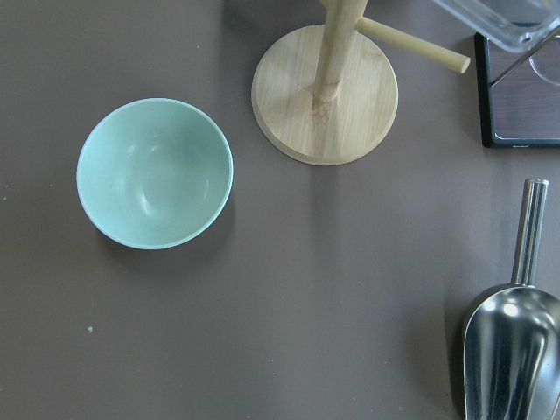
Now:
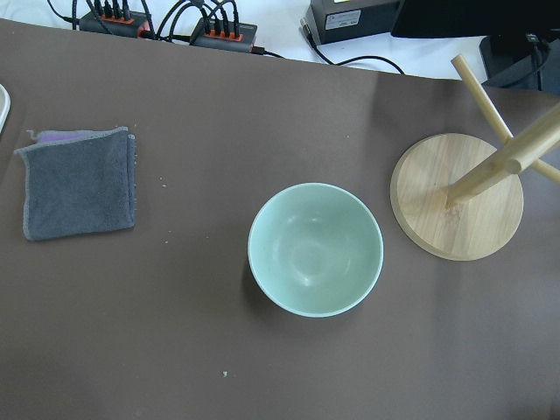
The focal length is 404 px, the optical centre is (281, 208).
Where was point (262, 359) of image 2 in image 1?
[131, 306]
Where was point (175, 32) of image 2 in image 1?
out of view
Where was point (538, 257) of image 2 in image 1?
[420, 148]
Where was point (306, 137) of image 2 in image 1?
[151, 55]
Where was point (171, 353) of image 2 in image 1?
[28, 317]
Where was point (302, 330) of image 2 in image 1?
[171, 268]
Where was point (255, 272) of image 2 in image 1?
[89, 213]
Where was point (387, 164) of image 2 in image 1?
[245, 72]
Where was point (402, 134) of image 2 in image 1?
[258, 35]
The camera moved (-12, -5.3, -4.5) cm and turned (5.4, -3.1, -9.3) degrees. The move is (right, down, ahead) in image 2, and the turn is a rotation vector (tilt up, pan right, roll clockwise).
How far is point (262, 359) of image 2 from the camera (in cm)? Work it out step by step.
Same point in image 1: (131, 306)
Lens distortion: small
Without the rotation = (131, 306) rotated by (-5.4, 3.1, 9.3) degrees = (135, 321)
Disparity in x = 135 - 262 = -127 px
Pixels from centre = 135 - 281 = -146 px
Depth = (focal length · move right - pixels from centre · move ahead) / disparity = (404 · (-12) - (-146) · (-4.5)) / (-127) = (-4848 - 657) / (-127) = -5505 / (-127) = 43.3 cm
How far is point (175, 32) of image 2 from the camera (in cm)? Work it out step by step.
Same point in image 1: out of view, so can't triangulate
Depth by eye ≈ 60.5 cm
